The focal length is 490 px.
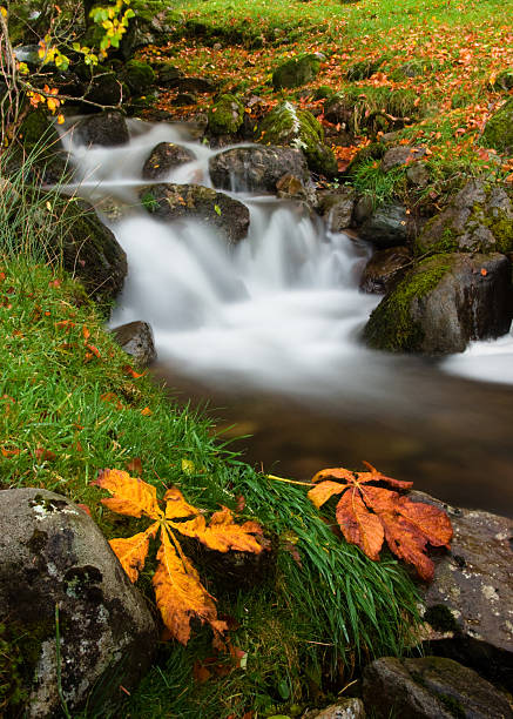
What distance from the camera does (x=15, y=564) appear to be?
1.15 m

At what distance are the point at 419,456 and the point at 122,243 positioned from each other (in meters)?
4.74

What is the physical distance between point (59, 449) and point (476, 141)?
25.7 feet

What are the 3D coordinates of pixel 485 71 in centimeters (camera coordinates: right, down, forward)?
(459, -578, 973)

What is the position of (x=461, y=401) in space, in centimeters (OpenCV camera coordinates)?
(176, 36, 417)

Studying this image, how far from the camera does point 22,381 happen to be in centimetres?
234

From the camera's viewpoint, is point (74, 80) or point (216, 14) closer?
point (74, 80)

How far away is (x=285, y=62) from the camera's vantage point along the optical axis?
43.9 feet

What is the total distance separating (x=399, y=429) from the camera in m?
3.71

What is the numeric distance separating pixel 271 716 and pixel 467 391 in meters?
3.48

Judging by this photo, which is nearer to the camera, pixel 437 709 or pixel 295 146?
pixel 437 709

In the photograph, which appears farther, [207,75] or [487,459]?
[207,75]

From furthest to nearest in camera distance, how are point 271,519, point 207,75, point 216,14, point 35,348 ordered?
1. point 216,14
2. point 207,75
3. point 35,348
4. point 271,519

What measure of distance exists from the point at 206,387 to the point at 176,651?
3.21 meters

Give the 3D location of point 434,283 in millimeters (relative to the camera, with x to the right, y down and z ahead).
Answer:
(1843, -782, 5012)

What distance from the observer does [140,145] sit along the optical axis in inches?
413

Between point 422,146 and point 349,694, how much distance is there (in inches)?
309

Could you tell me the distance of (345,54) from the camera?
1341cm

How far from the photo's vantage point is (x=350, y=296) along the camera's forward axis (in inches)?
281

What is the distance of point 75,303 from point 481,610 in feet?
10.7

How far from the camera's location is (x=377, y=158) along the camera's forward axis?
336 inches

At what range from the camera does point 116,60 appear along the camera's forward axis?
1362 cm

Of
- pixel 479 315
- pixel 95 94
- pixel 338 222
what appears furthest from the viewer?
pixel 95 94
